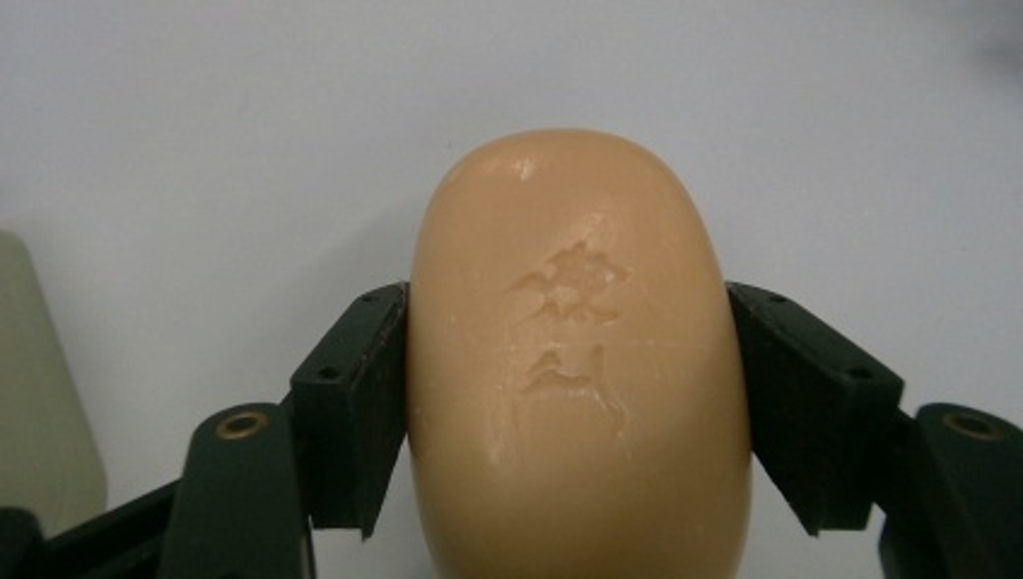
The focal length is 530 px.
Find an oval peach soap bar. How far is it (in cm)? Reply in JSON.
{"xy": [580, 428], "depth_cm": 7.3}
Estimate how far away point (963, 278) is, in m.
0.163
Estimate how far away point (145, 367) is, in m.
0.154
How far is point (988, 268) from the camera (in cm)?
16.4
